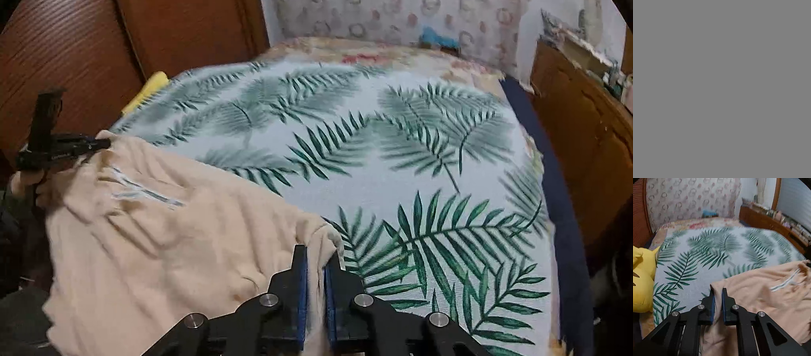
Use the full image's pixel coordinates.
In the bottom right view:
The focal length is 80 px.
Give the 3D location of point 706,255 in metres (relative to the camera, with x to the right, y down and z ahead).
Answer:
(-0.039, -0.031, 0.212)

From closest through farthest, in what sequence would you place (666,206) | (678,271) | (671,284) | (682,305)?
(682,305) < (671,284) < (678,271) < (666,206)

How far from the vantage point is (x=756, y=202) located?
1.669 m

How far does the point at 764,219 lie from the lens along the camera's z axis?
140.5cm

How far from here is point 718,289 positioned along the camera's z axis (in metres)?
0.109

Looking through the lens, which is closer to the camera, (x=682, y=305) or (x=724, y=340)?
(x=724, y=340)

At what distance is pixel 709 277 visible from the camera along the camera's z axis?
165 mm

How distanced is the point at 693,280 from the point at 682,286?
0.024 meters

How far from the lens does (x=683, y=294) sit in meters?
0.134

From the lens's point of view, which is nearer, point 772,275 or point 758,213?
point 772,275

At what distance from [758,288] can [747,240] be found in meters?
0.208

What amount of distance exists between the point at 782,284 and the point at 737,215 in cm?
247.8

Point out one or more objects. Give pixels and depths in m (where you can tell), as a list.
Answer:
- peach garment (768, 294)
- bed (707, 260): 0.198 m
- yellow plush toy (636, 279)

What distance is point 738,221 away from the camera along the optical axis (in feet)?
4.451

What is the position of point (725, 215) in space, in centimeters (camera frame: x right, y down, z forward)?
(8.9, -134.9, 194.7)

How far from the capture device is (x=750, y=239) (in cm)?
30.1

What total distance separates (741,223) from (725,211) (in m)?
0.878

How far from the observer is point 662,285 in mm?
137
